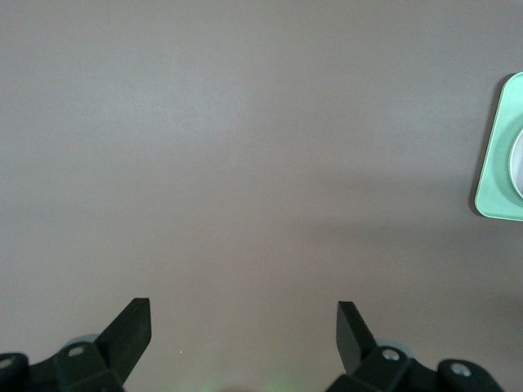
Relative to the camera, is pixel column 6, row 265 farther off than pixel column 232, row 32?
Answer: yes
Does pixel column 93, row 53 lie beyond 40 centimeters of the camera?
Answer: yes
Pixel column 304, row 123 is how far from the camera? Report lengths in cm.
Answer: about 58.7 centimeters
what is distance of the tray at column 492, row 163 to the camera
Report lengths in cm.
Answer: about 58.1 centimeters
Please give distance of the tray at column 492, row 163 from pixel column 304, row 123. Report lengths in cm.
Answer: about 35.8 centimeters
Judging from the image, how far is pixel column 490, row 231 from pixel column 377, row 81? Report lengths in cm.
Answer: about 36.7 centimeters
